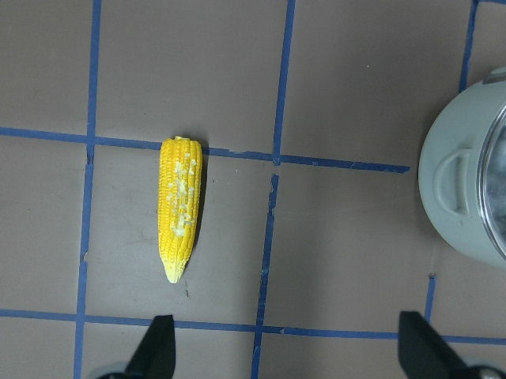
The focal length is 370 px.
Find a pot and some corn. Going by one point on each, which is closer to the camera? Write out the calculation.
Pot: at (462, 158), depth ≈ 39.0 cm
Corn: at (179, 153), depth ≈ 44.1 cm
Compare the depths: 39.0 < 44.1
Answer: pot
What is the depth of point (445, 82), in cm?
48.8
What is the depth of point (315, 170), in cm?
48.9
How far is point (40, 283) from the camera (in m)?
0.479
